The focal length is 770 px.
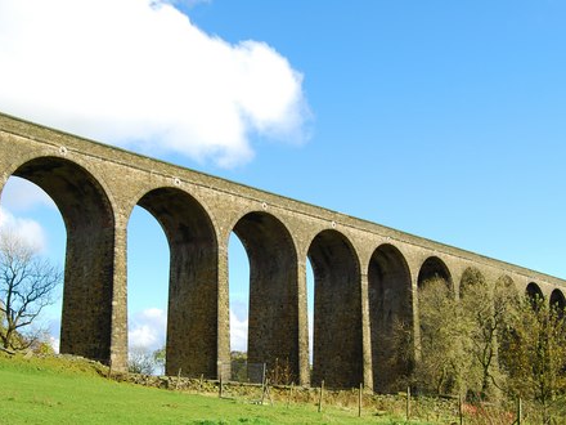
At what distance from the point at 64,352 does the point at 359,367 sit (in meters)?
16.9

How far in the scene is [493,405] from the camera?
36686mm

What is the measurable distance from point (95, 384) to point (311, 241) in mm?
19146

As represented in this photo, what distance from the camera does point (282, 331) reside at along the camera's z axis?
3847cm

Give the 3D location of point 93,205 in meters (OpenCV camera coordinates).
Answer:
(-7.59, -0.28, 30.32)

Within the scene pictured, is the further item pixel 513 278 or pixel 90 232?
pixel 513 278

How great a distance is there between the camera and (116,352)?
28.4 m

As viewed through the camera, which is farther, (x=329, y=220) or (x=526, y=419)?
(x=329, y=220)

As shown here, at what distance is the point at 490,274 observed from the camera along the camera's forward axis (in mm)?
52635

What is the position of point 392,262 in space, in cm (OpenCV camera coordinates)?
(662, 299, 4674)

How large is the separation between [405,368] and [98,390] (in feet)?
83.3

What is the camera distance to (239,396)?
2970 centimetres

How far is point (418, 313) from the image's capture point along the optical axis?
4569 cm

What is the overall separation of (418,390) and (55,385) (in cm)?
2523

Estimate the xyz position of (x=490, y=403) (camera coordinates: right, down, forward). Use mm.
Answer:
(9947, 9167, 37410)

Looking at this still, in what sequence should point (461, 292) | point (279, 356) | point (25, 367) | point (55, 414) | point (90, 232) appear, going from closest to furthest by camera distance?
point (55, 414) → point (25, 367) → point (90, 232) → point (279, 356) → point (461, 292)

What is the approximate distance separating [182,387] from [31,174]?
33.7 ft

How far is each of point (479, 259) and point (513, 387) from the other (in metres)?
23.8

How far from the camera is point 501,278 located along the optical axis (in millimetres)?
53215

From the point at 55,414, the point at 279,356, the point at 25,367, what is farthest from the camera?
the point at 279,356

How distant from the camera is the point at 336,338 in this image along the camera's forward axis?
141ft

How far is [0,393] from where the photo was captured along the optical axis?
60.8 ft

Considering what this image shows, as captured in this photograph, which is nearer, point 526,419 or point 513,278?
point 526,419
